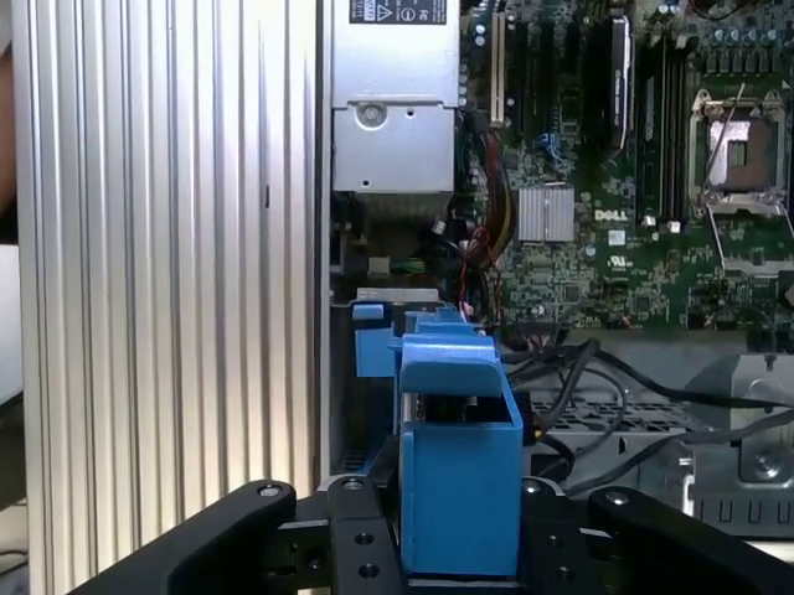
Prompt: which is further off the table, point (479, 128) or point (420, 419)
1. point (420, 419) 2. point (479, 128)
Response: 1. point (420, 419)

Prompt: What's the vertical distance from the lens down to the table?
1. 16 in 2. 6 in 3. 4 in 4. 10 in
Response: 1. 16 in

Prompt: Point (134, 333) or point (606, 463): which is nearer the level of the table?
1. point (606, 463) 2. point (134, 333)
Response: 2. point (134, 333)

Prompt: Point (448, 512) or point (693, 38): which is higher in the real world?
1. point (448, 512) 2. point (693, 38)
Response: 1. point (448, 512)

